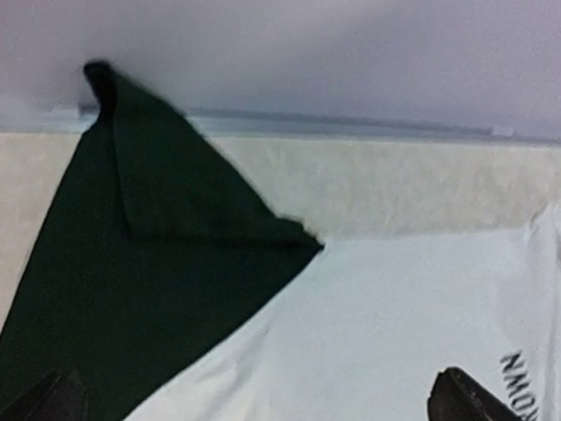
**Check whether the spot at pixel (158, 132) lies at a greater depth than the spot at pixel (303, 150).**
No.

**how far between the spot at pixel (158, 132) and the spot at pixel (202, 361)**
18.5 cm.

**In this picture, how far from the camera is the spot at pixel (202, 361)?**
31.3 cm.

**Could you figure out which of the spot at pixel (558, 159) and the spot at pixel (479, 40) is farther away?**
The spot at pixel (558, 159).

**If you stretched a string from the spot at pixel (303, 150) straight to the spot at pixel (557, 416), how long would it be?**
37.3 cm.

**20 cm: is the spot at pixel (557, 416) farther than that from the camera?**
Yes.

